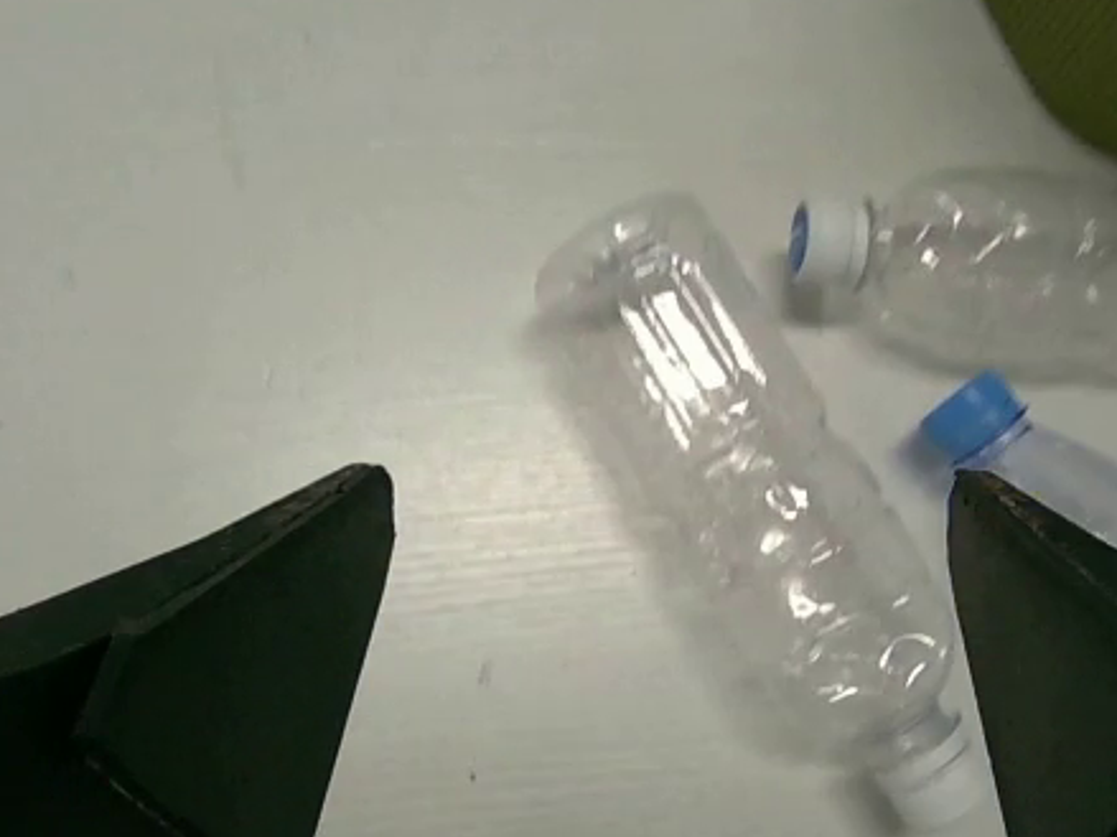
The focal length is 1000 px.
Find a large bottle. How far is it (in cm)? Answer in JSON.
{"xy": [1029, 273], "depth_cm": 38.0}
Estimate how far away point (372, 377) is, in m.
0.337
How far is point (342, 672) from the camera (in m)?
0.130
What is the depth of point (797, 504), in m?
0.305
